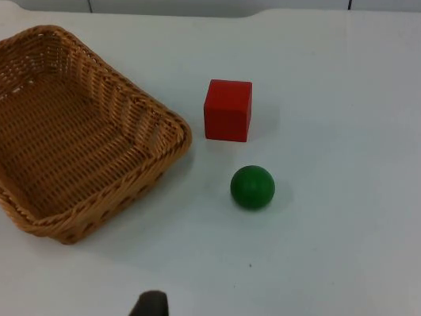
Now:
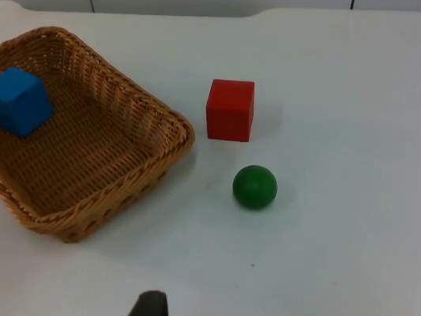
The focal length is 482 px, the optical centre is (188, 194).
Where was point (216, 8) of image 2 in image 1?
[214, 6]
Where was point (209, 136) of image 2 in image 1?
[207, 136]
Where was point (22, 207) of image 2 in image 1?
[20, 210]
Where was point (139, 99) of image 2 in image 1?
[137, 99]
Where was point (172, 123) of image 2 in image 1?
[169, 123]
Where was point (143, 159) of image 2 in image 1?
[141, 160]
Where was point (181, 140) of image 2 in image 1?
[179, 141]
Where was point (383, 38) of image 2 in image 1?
[381, 37]
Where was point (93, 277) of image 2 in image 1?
[91, 278]
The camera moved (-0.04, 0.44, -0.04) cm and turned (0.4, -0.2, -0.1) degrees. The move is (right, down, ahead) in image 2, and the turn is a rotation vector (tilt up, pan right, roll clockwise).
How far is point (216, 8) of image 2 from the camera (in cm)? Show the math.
Match in image 1: (214, 6)
Lens distortion: small
Corrected for the turn = (214, 6) rotated by (-0.4, 0.2, 0.1) degrees = (216, 10)
Parallax in y = 10 - 8 = 2 px, too small to triangulate
Estimated depth ≈ 76.2 cm
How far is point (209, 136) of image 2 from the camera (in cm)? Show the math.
Match in image 1: (207, 136)
Lens distortion: small
Corrected for the turn = (207, 136) rotated by (-0.4, 0.2, 0.1) degrees = (209, 139)
Parallax in y = 139 - 136 = 3 px, too small to triangulate
Estimated depth ≈ 55.0 cm
